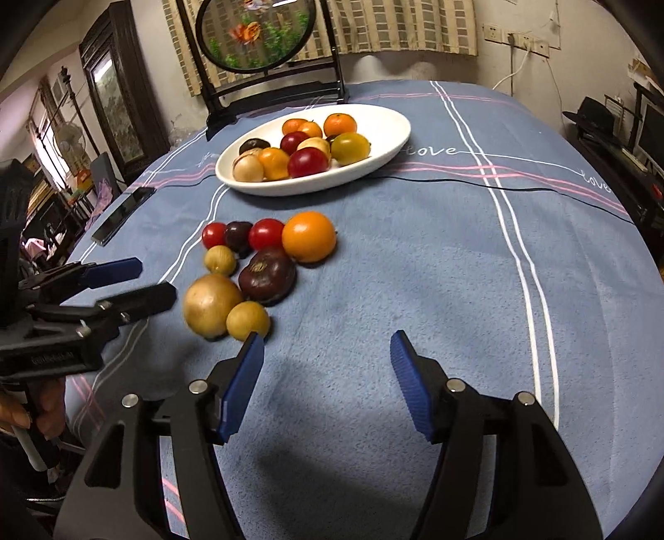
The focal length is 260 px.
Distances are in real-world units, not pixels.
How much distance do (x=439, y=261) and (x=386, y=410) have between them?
106 mm

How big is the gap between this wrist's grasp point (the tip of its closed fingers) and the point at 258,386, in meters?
0.053

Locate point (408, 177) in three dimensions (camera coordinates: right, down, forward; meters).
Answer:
(0.081, -0.094, 0.237)

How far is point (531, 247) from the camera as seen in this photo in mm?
154

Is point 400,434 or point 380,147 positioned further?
point 380,147

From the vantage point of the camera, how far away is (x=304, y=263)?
0.628 feet

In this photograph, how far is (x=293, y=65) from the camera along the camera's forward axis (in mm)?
828

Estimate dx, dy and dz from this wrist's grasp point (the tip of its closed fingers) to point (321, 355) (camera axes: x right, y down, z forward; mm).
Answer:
(-5, 12, 13)

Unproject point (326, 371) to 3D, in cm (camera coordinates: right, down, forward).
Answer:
(-0.1, 5.6, 13.5)

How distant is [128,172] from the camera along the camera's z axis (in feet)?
4.549

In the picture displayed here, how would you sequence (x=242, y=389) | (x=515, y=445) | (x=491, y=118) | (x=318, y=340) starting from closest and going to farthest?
1. (x=515, y=445)
2. (x=242, y=389)
3. (x=318, y=340)
4. (x=491, y=118)

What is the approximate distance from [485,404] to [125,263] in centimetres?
24.7

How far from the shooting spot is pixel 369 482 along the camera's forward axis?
0.297ft

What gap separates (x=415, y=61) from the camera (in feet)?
2.572

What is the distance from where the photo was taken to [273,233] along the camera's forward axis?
0.628 feet

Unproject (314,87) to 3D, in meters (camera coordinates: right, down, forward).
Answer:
(-0.033, -0.423, 0.479)

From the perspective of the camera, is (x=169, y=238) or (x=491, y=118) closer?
(x=169, y=238)

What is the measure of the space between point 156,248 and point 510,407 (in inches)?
13.44

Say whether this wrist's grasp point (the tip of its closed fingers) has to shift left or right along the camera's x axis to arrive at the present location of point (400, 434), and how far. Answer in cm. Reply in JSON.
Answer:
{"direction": "right", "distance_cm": 3.4}

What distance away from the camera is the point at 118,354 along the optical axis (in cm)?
16.7

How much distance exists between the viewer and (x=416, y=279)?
161mm

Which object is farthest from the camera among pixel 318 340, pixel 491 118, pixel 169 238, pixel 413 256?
pixel 491 118

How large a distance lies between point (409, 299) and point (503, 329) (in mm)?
64

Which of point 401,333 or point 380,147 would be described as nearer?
point 401,333

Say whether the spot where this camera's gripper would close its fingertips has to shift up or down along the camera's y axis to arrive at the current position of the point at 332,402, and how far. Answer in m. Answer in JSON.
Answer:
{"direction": "down", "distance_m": 0.033}

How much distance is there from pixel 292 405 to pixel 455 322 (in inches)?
4.10

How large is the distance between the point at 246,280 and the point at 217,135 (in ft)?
1.759
